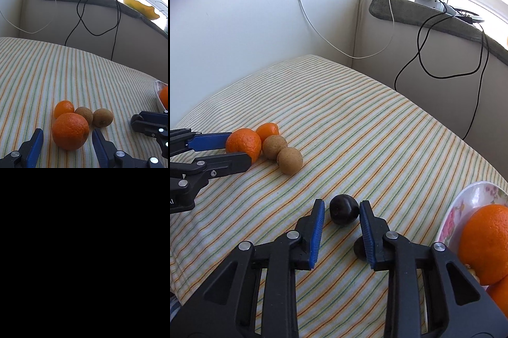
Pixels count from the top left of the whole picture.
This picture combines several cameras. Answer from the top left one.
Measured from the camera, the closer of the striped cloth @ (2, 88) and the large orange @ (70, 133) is the large orange.
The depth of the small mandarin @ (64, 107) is 134 millimetres.
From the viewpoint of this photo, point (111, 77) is 259 millimetres away.
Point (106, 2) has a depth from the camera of 371 millimetres.
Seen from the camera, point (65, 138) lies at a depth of 98 millimetres.
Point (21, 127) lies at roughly 111 millimetres from the camera.
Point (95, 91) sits 202 millimetres from the camera.
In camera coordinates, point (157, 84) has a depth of 275 millimetres.
